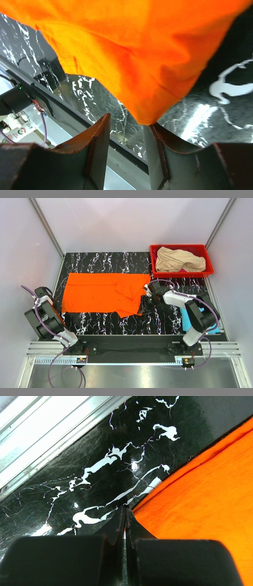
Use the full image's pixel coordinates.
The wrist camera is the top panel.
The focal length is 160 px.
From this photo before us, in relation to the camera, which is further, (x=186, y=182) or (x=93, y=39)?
(x=93, y=39)

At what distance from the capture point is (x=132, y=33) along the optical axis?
11.4 centimetres

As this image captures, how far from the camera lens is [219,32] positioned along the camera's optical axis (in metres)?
0.078

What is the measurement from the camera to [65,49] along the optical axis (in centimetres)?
18.3

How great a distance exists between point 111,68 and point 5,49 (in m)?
0.371

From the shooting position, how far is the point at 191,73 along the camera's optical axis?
9.5cm

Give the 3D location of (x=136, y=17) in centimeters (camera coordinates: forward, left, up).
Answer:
(10.7, -0.6, 5.5)

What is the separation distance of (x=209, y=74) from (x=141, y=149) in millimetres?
163

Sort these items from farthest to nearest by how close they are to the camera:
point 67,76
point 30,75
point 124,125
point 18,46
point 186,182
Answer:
point 30,75 > point 18,46 > point 67,76 > point 124,125 > point 186,182

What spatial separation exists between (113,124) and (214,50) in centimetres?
18.3

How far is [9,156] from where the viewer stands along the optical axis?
1.30 inches

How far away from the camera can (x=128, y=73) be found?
11.9cm

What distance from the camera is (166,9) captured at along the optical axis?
0.294ft

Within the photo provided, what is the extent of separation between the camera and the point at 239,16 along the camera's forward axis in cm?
7.8

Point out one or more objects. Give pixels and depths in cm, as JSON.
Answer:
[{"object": "orange shirt", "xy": [134, 58], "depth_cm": 11.7}]

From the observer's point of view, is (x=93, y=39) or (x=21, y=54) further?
(x=21, y=54)

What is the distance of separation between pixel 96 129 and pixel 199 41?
0.081 meters

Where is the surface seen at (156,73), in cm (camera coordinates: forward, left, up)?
(10.0, -1.8, 1.5)
